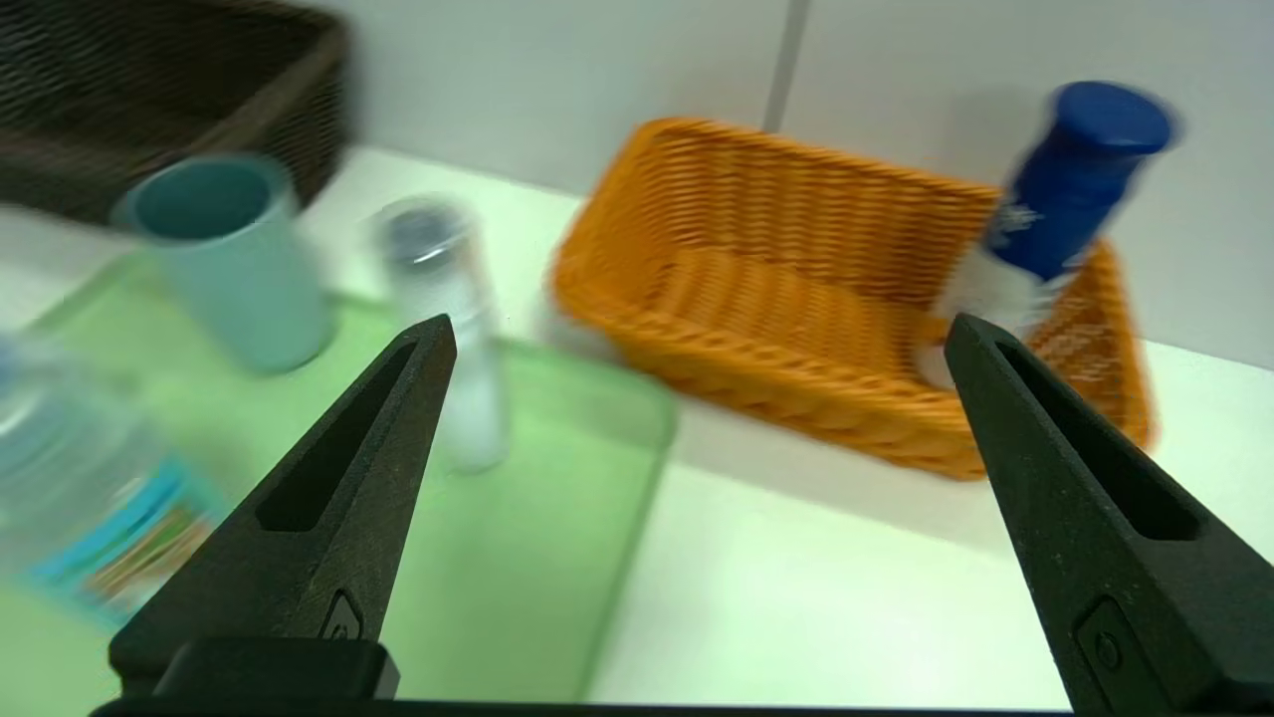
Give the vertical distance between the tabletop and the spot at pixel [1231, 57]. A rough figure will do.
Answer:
Its height is 7 inches.
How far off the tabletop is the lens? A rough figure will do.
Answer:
The camera is at 12 inches.
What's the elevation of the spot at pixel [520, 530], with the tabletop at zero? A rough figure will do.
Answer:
Its height is 0 inches.
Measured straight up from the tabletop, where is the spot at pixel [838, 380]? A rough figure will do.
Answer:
It's 3 inches up.
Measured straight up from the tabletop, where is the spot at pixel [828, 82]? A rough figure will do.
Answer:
It's 5 inches up.
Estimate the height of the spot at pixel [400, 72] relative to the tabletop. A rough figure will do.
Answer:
It's 3 inches up.
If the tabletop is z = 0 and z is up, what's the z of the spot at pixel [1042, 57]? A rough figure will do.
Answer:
It's 7 inches up.
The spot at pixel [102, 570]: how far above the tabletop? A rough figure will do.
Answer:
Its height is 3 inches.
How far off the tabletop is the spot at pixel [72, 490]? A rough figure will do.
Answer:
Its height is 5 inches.
